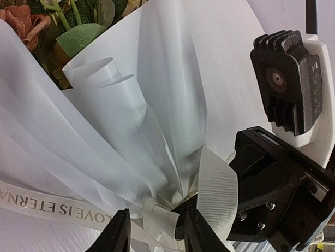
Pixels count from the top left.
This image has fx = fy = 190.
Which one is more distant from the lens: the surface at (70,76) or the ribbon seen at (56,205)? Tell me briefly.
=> It would be the ribbon seen at (56,205).
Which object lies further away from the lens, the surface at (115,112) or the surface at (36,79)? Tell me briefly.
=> That would be the surface at (115,112).
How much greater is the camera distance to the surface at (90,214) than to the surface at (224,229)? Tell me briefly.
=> Just about 60 millimeters.
